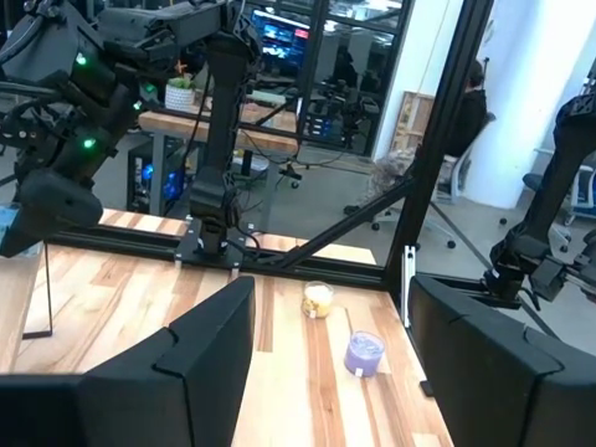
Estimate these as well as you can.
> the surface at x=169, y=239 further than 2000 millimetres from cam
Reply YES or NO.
NO
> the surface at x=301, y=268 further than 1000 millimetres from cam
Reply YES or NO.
NO
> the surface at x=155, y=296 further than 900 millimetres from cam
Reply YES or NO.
NO
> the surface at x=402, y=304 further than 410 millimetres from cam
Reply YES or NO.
YES
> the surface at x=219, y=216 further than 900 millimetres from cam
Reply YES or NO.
NO
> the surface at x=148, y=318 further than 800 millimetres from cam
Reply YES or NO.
NO
